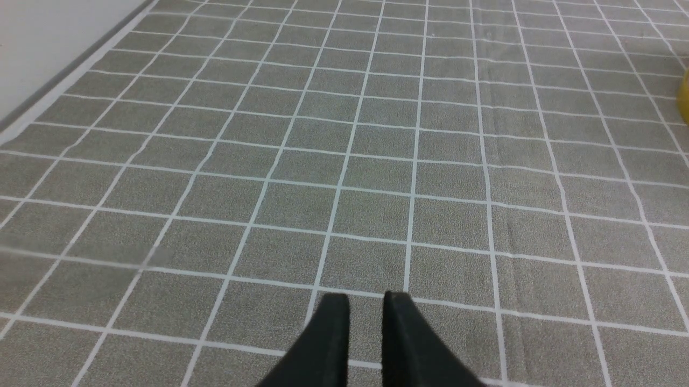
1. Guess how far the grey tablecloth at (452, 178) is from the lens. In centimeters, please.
about 31.9 cm
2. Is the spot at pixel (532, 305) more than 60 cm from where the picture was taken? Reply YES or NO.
NO
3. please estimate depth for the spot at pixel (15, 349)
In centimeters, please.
about 22.4 cm
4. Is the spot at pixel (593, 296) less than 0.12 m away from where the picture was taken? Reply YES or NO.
NO
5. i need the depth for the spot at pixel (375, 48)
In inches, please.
about 17.8 in
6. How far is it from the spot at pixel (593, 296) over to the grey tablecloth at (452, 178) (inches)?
about 4.3 in
